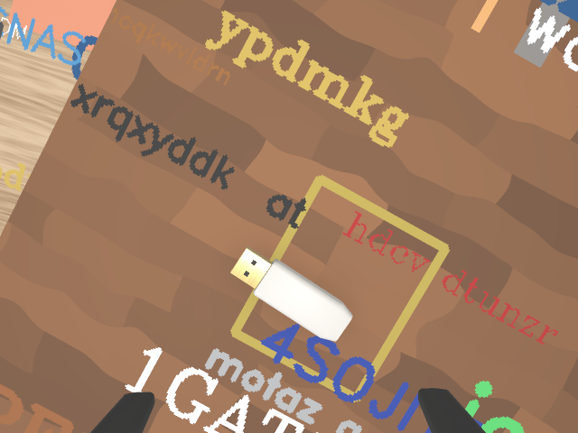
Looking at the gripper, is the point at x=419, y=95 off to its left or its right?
right
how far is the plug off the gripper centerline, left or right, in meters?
right by 0.002 meters
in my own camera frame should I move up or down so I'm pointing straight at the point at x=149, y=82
up
